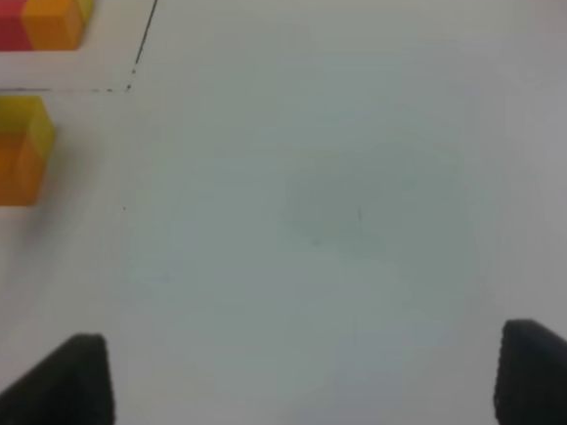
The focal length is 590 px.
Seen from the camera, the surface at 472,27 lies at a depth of 58.6 cm.
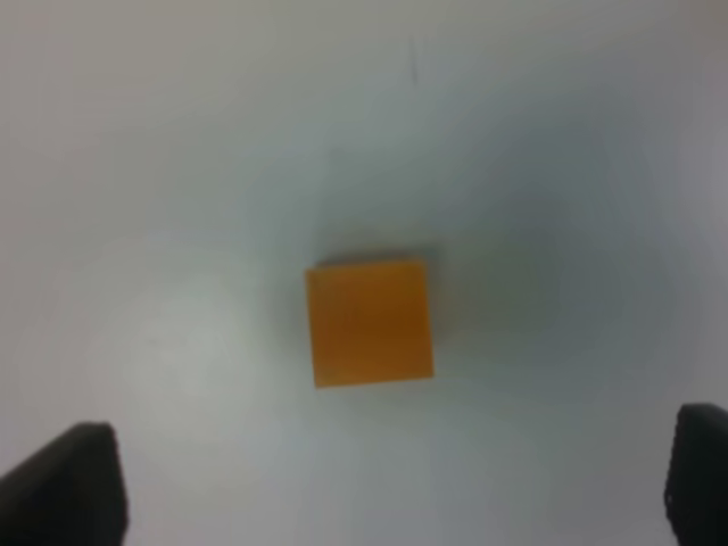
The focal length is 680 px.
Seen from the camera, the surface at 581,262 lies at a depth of 26.2 cm.
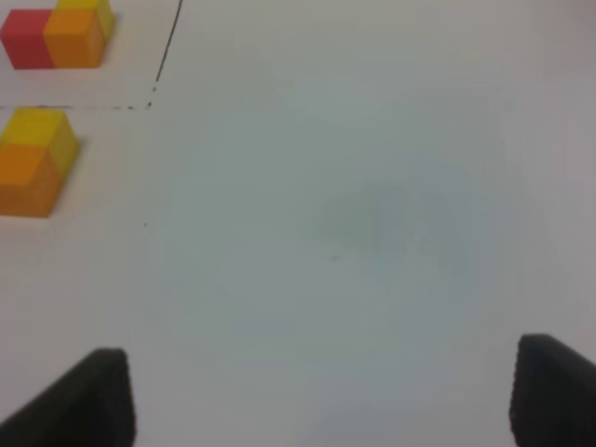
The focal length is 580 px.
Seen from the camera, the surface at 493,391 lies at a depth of 36.0 cm.
